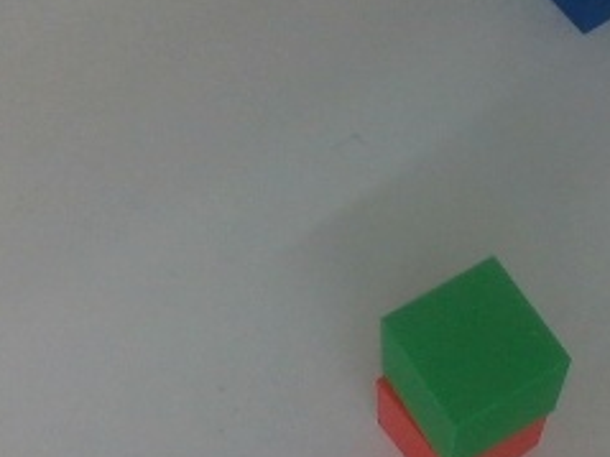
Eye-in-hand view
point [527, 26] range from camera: 0.615 m.
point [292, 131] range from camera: 0.600 m.
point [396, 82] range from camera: 0.609 m.
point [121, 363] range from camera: 0.528 m.
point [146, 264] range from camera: 0.560 m.
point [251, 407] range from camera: 0.510 m.
